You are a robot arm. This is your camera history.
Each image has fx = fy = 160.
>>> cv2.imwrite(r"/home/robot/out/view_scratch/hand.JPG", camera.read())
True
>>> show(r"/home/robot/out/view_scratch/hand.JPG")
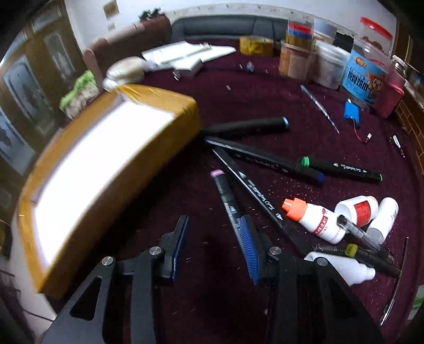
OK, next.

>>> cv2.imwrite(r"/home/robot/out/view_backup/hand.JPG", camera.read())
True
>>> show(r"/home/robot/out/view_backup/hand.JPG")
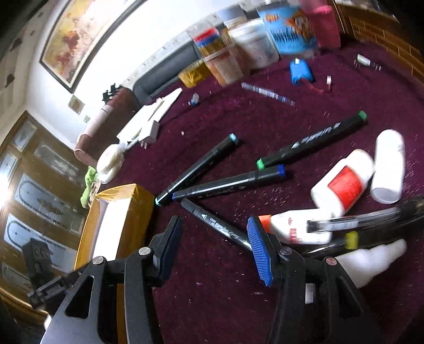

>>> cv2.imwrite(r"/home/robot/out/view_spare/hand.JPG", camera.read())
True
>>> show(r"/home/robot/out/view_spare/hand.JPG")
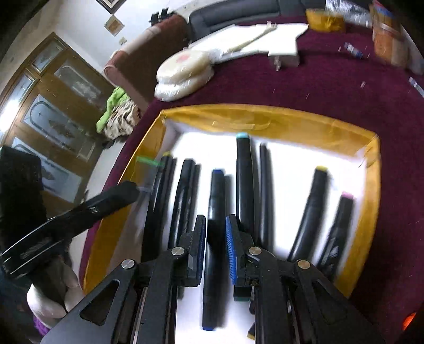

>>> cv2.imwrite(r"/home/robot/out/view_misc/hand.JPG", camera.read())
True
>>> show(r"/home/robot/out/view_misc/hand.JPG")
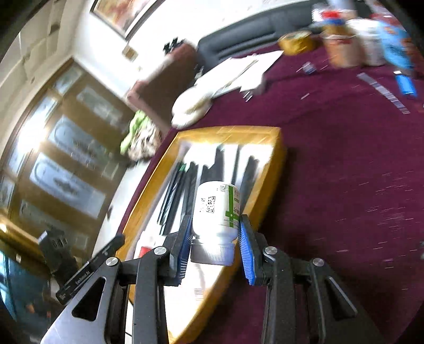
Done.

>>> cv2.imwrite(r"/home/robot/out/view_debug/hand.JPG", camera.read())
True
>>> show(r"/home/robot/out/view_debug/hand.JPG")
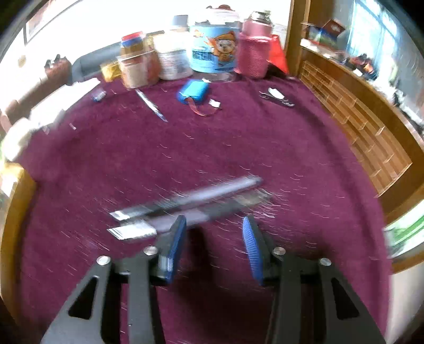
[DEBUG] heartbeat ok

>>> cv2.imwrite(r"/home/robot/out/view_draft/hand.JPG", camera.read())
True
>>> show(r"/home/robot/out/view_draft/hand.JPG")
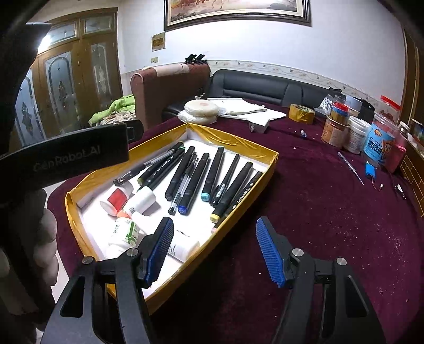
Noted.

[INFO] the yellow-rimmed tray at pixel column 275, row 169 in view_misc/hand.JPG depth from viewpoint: 19 centimetres
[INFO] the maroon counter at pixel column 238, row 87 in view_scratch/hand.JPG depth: 23 centimetres
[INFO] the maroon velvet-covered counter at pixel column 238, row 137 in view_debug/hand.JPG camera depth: 19 centimetres
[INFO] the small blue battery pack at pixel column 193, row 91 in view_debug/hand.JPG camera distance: 23 centimetres
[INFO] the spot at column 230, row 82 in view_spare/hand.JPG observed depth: 22 centimetres
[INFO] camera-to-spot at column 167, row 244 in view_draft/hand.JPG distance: 10 centimetres
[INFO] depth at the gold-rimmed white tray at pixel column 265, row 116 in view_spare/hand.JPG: 12 centimetres
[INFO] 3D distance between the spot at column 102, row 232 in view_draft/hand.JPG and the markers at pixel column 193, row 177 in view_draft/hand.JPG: 17 centimetres
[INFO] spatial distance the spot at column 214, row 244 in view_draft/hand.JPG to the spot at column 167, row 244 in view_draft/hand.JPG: 7 centimetres
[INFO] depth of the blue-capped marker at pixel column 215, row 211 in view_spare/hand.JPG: 13 centimetres
